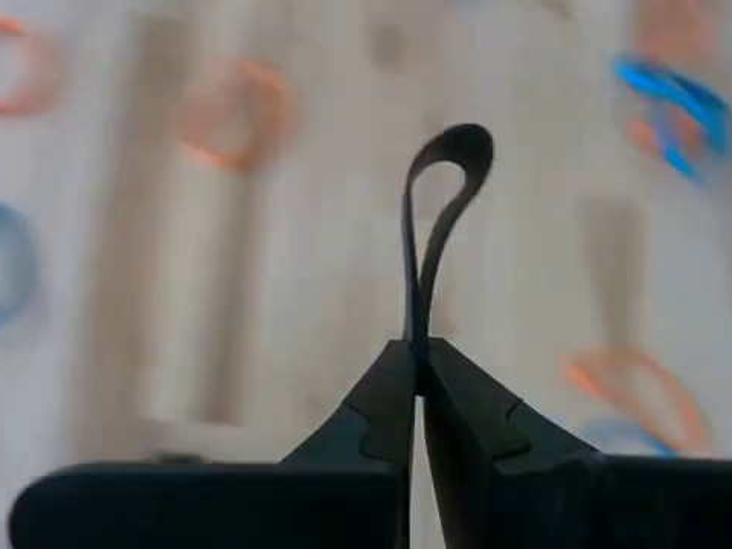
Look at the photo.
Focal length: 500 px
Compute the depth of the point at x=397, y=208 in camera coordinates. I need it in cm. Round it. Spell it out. twenty-seven centimetres
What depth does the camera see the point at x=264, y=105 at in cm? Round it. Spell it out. twenty-eight centimetres
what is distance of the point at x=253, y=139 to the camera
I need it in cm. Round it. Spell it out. twenty-eight centimetres
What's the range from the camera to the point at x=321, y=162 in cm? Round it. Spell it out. twenty-eight centimetres
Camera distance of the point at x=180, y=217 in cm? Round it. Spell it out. twenty-six centimetres
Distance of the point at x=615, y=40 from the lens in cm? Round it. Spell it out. thirty-one centimetres
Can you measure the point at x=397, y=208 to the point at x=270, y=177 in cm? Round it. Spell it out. seven centimetres
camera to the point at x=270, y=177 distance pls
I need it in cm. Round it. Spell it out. twenty-seven centimetres
